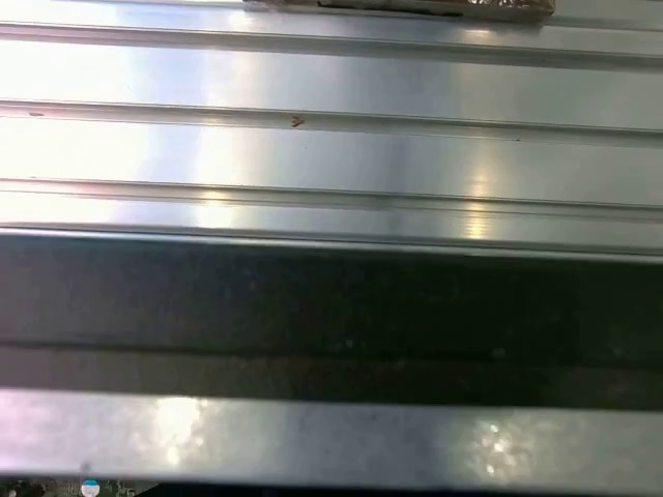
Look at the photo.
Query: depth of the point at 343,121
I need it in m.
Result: Somewhere near 0.214m.
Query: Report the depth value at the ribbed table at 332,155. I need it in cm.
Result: It's 21.3cm away.
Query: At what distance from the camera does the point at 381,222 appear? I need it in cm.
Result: Looks like 21.3cm.
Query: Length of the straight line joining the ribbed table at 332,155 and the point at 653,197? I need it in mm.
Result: My estimate is 170mm.
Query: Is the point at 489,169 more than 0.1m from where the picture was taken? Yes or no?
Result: yes
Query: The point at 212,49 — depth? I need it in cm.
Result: About 20.9cm.
